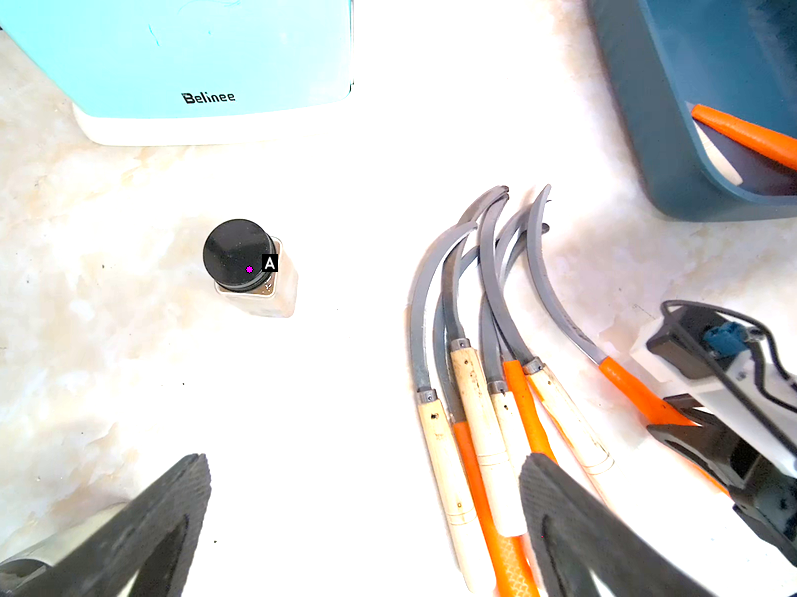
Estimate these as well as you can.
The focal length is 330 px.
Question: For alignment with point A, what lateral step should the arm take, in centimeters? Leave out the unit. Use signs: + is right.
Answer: -6.8

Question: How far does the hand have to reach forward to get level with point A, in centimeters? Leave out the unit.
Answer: 12.5

